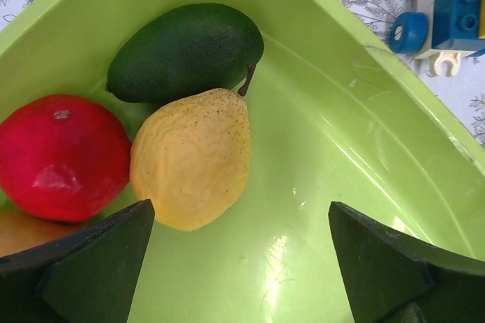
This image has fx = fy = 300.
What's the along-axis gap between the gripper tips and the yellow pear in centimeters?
2.2 cm
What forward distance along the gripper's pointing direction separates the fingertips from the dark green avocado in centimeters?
7.9 cm
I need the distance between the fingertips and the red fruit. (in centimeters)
9.5 cm
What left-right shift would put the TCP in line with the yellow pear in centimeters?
left by 2.4 cm
